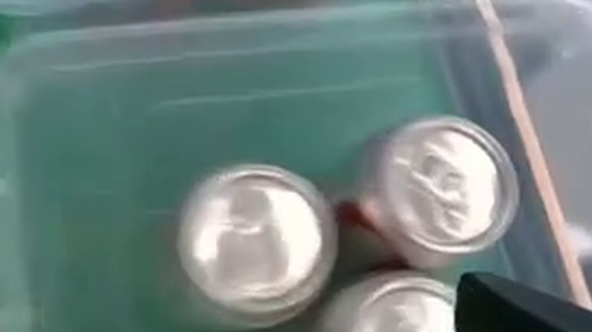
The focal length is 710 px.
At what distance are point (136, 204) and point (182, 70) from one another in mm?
123

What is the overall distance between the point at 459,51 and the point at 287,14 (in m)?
0.09

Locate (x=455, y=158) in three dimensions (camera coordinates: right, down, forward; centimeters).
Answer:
(6.0, -0.3, 29.1)

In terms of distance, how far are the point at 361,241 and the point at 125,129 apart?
6.20 inches

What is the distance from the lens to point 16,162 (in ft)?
0.80

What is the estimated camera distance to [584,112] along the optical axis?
304mm

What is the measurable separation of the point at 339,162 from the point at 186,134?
0.09m

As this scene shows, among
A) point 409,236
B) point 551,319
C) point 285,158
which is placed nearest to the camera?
point 551,319

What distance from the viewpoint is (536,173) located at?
326mm

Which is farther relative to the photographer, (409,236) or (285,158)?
(285,158)

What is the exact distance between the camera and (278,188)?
0.27 metres

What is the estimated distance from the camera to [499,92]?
0.34 m

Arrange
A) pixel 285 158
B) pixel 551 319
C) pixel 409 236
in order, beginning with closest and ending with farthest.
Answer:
pixel 551 319
pixel 409 236
pixel 285 158

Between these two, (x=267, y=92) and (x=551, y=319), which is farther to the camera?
(x=267, y=92)

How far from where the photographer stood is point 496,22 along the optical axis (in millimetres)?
301

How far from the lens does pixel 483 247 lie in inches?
11.31

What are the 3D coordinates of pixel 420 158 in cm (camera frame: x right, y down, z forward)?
(4.6, -0.3, 28.6)

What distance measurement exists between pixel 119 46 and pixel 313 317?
0.433 ft

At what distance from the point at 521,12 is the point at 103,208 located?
0.22m

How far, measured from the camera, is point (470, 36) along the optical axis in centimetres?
30.8

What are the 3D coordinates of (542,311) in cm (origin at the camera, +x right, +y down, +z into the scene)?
(3.2, 1.9, 9.9)

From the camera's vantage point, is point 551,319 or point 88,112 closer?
point 551,319

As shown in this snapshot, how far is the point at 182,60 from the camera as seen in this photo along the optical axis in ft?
0.87
